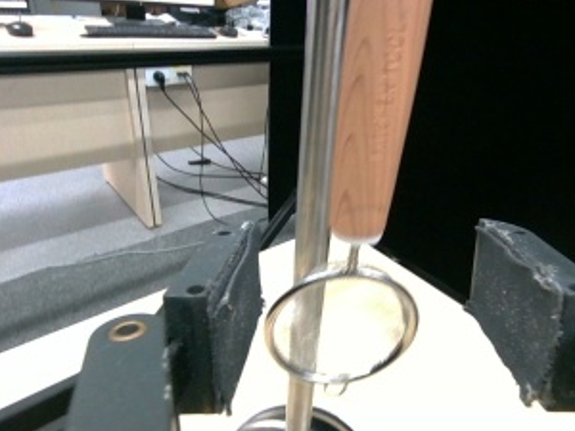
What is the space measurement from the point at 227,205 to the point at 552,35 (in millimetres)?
1530

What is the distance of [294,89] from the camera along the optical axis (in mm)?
1353

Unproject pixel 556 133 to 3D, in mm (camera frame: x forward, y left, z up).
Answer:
(823, -573, 176)

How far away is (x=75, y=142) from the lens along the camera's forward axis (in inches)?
60.52

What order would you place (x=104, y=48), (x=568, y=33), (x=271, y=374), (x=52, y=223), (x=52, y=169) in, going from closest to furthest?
1. (x=271, y=374)
2. (x=568, y=33)
3. (x=104, y=48)
4. (x=52, y=169)
5. (x=52, y=223)

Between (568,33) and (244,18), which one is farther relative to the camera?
(244,18)

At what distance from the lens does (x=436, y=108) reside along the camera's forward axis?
103.3 centimetres

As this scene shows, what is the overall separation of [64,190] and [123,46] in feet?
3.716

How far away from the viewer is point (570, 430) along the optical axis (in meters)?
0.385

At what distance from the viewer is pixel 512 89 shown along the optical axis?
87.5cm

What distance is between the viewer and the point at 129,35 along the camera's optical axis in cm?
149.4

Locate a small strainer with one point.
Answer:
(342, 322)

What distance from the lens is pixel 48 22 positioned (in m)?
1.616

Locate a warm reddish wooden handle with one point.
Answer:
(376, 106)

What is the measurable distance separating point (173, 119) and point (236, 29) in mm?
491

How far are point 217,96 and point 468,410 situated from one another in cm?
155.0

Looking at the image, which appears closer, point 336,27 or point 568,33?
point 336,27

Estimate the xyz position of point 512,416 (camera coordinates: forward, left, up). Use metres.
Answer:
(0.396, -0.230, -0.206)

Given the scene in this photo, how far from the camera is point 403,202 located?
119.5 cm
